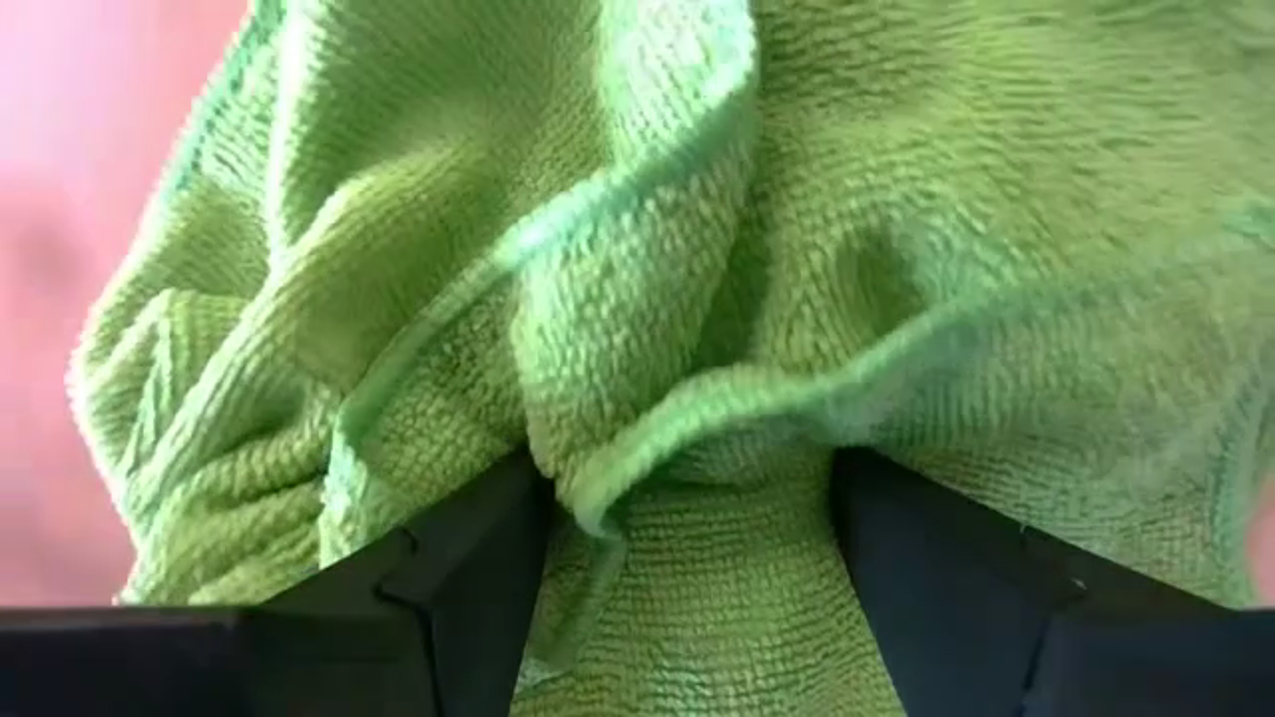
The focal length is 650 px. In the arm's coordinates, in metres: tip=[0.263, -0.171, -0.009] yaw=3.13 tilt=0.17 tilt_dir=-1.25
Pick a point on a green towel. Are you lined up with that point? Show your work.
Green towel: pixel (658, 449)
Going straight down, the gripper lands at: (702, 477)
Offset right in the picture: about -0.007 m
Offset up in the picture: about 0.013 m
Picture right, in the arm's axes = (cos(yaw), sin(yaw)) = (cos(3.13), sin(3.13)) = (-1.000, 0.012)
Picture up, in the arm's axes = (-sin(yaw), cos(yaw)) = (-0.012, -1.000)
Move = offset right * picture right + offset up * picture up = -0.007 * (-1.000, 0.012) + 0.013 * (-0.012, -1.000) = (0.007, -0.013) m
New position = tip + move = (0.263, -0.171) + (0.007, -0.013) = (0.270, -0.184) m
Distance to move = sqrt(0.007^2 + (-0.013)^2) = 0.015 m
Lined up (within 0.02 m)? 0.015 < 0.02, so yes
